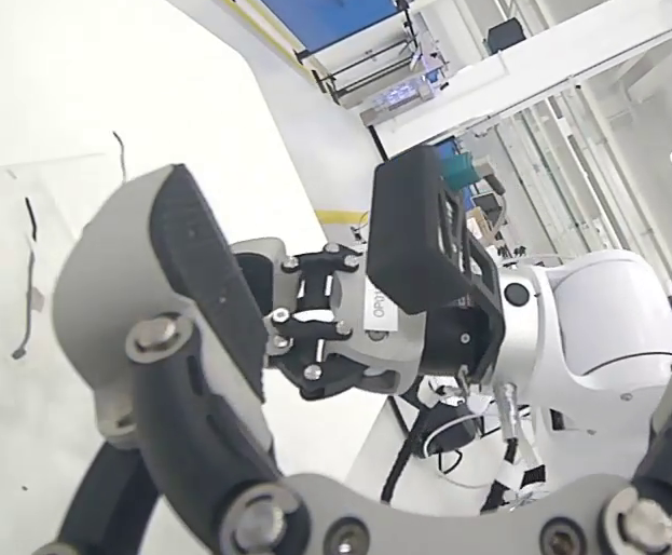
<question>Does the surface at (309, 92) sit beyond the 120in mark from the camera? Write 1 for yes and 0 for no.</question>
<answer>1</answer>
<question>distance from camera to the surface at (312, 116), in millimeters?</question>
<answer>About 4146mm</answer>
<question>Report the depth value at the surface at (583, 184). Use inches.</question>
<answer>About 223.0in</answer>
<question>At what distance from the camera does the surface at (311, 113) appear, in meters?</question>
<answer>About 4.179m</answer>
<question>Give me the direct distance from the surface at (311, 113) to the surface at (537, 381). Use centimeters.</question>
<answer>About 415.3cm</answer>
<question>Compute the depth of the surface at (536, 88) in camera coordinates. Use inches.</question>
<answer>About 159.0in</answer>
